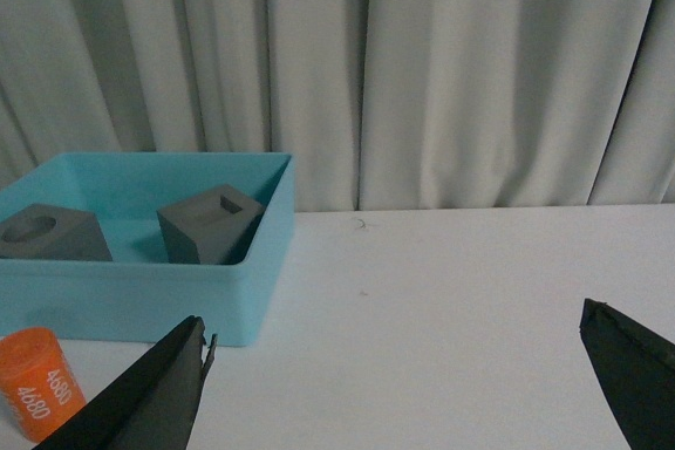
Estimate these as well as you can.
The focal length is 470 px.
Question: To put the recessed cube at pixel (210, 226) on the opposite side of the orange cylinder at pixel (27, 367) in the camera's view, should it be moved right or left?
Options: right | left
Answer: left

Question: With the gripper at the image centre, which of its sides is less likely to bump the recessed cube at pixel (210, 226), right or left?
Options: left | right
Answer: right

Question: If the orange cylinder at pixel (27, 367) and the recessed cube at pixel (210, 226) swapped places, would the orange cylinder at pixel (27, 367) end up farther from the camera than it is now?
Options: yes | no
Answer: yes

Question: When painting this scene from back to front, would the recessed cube at pixel (210, 226) be painted after the orange cylinder at pixel (27, 367)?
Options: no | yes
Answer: no

